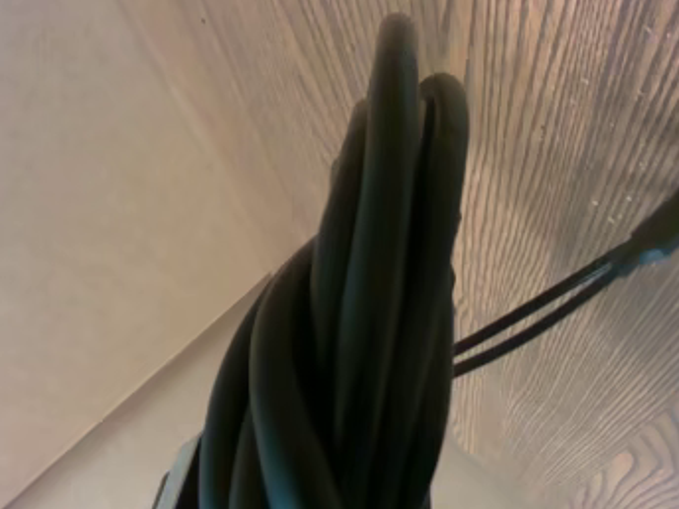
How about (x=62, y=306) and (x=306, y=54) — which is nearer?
(x=306, y=54)

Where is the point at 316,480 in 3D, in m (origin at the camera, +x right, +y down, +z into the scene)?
(-0.002, 0.023, 0.064)

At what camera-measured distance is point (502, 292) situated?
1.360 feet

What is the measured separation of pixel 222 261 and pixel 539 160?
0.685 meters

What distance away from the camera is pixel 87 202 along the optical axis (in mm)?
683

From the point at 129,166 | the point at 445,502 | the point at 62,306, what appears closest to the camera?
the point at 129,166

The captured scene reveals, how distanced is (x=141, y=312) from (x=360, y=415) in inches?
32.71

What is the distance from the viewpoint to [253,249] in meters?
0.955

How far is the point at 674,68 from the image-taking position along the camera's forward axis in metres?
0.197

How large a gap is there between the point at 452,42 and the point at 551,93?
4.8 cm

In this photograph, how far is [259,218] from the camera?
79.0cm

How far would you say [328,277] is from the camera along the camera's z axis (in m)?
0.078

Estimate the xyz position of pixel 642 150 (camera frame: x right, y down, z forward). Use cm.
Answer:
(11.1, -3.8, 23.2)

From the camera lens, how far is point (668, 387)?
0.343m

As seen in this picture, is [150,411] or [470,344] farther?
[150,411]

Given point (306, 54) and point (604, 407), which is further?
point (604, 407)

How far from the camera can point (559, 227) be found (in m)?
0.310

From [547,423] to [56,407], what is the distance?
630mm

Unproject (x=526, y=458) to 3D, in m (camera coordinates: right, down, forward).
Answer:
(0.203, 0.222, 0.686)

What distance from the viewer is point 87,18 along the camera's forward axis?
56.5 centimetres

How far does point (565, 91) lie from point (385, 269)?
193 millimetres

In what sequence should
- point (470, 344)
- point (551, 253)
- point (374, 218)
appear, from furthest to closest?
point (470, 344) → point (551, 253) → point (374, 218)

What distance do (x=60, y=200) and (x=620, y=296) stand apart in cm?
55.1
